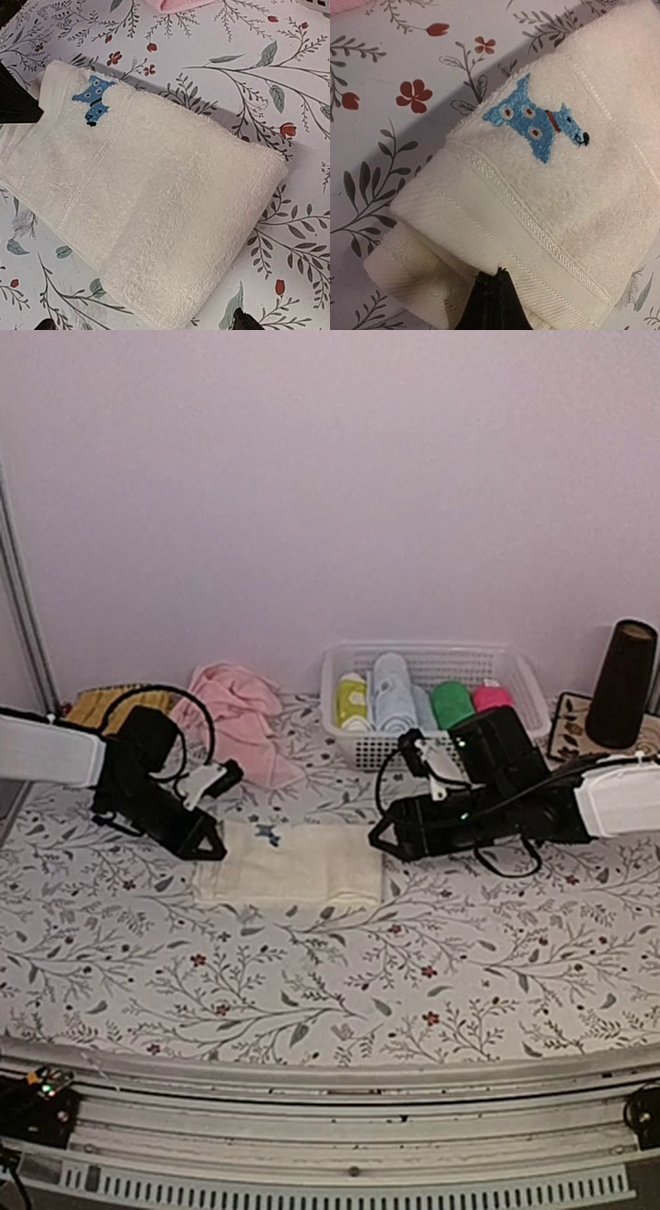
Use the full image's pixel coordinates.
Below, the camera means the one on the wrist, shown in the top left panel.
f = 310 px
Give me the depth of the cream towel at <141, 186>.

21.0 centimeters

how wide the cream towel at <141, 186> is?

12.8 centimeters

